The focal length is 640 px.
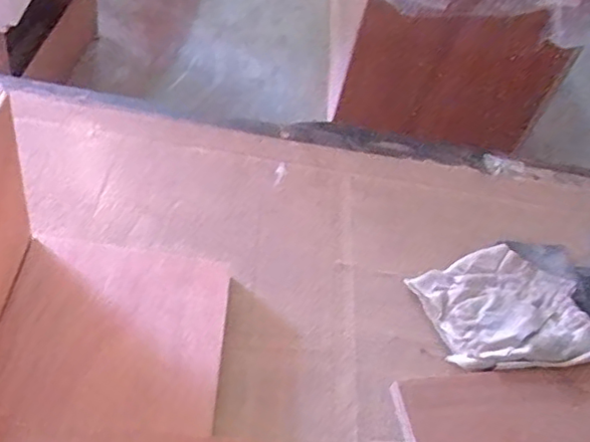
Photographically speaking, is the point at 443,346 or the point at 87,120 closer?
the point at 443,346

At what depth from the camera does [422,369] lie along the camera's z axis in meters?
0.530

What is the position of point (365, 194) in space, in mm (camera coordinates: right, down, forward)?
(75, -28, 685)

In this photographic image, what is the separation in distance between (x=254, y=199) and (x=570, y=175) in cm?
36.1

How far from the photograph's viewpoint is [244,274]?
58.4 centimetres

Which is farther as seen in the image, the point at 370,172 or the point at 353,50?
the point at 353,50

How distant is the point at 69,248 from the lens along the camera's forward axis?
56.0 cm

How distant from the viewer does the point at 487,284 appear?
59.8 centimetres

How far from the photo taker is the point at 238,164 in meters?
0.687

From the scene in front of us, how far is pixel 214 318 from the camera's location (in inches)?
21.02

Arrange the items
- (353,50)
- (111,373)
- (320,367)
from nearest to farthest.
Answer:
(111,373)
(320,367)
(353,50)

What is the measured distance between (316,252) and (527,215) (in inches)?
9.41

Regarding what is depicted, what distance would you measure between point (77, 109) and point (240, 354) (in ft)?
1.145

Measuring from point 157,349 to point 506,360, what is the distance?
284mm

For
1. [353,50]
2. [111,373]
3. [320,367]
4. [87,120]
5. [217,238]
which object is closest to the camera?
[111,373]

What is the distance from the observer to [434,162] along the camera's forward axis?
0.728 m

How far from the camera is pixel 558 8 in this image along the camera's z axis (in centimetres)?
122.9

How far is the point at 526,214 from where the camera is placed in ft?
2.252

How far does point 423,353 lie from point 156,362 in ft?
0.734

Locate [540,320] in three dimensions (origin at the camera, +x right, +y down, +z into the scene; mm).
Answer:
(212, 87, 562)

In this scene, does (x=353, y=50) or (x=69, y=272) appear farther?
(x=353, y=50)

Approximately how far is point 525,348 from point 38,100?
56.1cm

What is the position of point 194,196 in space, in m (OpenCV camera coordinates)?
(-0.101, -0.025, 0.639)
